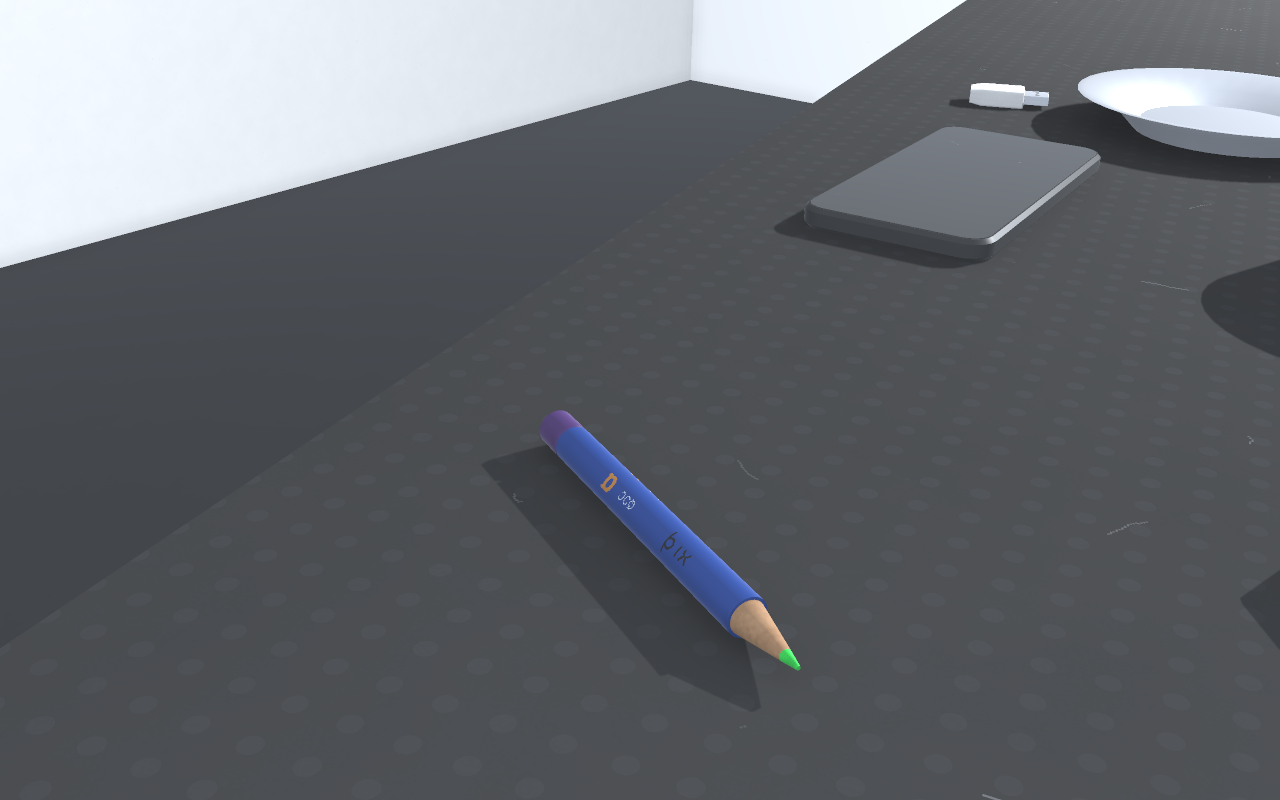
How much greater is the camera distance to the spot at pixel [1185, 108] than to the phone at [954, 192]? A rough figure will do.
151 mm.

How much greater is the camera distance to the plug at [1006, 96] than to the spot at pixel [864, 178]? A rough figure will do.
143 mm.

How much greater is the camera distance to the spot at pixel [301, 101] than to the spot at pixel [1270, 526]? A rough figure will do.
3182 mm.

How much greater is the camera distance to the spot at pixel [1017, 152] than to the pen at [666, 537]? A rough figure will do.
277 mm.

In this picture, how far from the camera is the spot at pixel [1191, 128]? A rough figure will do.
557 mm.

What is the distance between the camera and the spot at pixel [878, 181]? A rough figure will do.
502 mm.

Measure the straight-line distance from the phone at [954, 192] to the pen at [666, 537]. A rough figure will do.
273 mm.

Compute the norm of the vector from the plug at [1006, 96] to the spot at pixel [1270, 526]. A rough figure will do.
400 mm.

